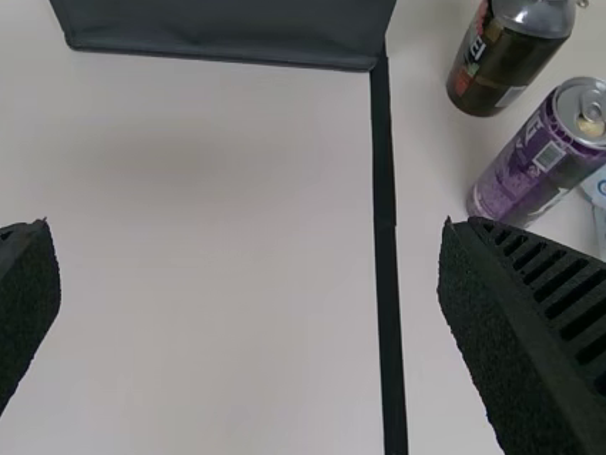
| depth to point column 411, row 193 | 49.2 centimetres. |
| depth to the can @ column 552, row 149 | 36.3 centimetres. |
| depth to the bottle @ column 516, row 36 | 42.7 centimetres. |
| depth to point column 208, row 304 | 43.8 centimetres. |
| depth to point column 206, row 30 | 50.2 centimetres. |
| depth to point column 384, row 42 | 55.8 centimetres. |
